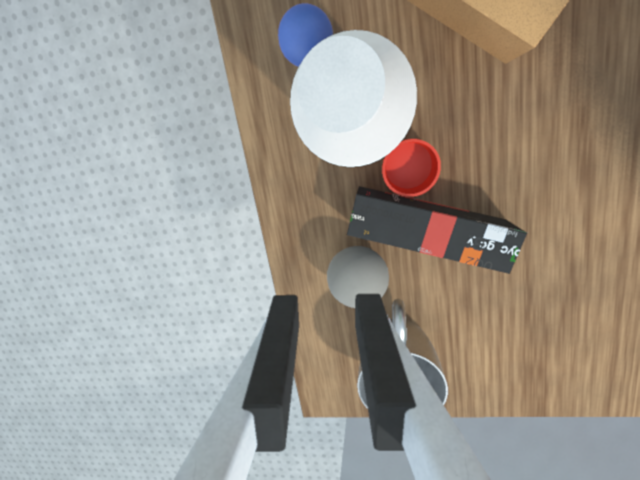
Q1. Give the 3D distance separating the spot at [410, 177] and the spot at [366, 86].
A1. ~0.191 meters

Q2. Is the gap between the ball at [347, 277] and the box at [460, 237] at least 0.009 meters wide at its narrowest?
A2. yes

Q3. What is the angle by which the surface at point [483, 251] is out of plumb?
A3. ~90 deg

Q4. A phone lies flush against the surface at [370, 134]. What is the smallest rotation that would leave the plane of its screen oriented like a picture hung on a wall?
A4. ~26 deg

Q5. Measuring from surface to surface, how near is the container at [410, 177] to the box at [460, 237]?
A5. ~0.005 meters

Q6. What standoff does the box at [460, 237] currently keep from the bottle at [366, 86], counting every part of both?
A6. ~0.029 meters

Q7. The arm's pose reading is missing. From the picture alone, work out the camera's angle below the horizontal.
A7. ~70 deg

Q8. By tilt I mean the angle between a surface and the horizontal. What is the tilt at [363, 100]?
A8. ~0 deg

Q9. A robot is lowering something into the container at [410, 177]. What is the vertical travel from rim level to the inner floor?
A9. ~0.025 meters

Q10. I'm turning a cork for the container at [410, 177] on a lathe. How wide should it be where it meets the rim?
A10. ~0.041 meters

